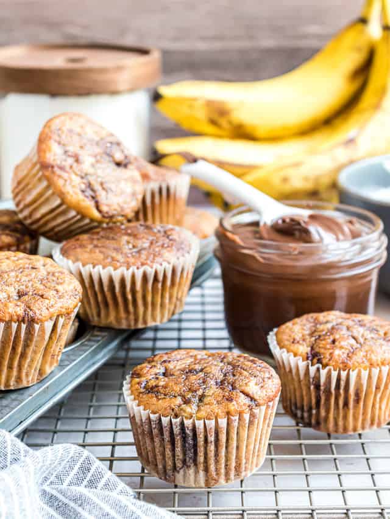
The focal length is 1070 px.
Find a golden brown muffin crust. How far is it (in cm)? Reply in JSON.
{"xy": [203, 383], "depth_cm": 47.2}
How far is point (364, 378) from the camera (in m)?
0.494
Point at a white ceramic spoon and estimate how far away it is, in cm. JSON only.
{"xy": [241, 191], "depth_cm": 59.0}
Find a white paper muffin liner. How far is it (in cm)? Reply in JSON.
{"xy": [200, 444], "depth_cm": 46.0}
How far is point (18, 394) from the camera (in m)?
0.492
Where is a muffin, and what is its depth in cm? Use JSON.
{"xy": [201, 414], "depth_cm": 45.6}
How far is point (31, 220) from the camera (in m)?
0.583
